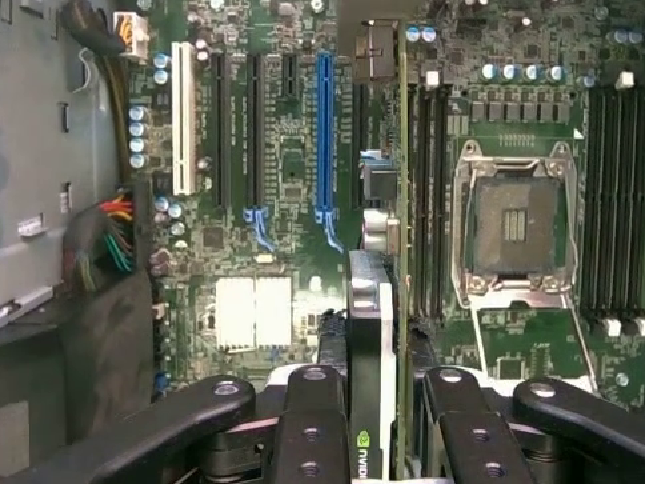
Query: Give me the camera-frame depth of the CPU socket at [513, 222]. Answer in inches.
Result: 12.6 inches
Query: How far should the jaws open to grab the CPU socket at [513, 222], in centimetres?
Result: 7.6 centimetres
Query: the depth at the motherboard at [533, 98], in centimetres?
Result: 31.5 centimetres
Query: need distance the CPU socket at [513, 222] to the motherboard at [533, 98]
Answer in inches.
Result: 3.0 inches
